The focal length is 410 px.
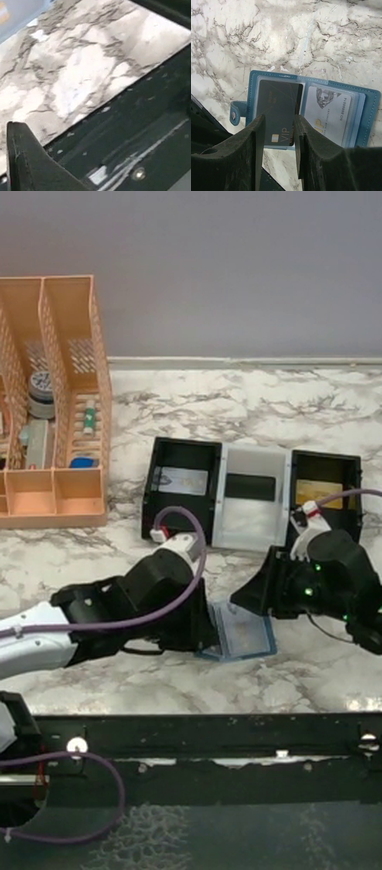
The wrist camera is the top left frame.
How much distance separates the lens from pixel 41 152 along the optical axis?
0.365ft

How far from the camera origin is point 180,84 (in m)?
0.371

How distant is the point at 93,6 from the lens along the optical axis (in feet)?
0.902

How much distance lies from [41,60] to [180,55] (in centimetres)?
14.3

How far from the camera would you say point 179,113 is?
0.380m

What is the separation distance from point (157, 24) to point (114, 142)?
9.6 centimetres

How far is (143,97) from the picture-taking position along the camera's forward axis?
342 millimetres

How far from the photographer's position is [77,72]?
283mm

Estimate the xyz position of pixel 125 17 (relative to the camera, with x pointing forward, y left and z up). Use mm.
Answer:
(300, -20, 55)

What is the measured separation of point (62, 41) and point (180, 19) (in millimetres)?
145

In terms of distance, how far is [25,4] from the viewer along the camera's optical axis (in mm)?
219

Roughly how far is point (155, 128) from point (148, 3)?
0.801 ft

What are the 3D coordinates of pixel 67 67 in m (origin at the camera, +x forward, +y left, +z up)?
(0.275, 0.019, 0.019)

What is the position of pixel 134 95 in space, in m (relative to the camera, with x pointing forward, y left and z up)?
(0.333, -0.028, 0.001)

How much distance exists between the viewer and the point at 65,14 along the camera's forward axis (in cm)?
26.0

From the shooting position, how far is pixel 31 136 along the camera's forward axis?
126mm
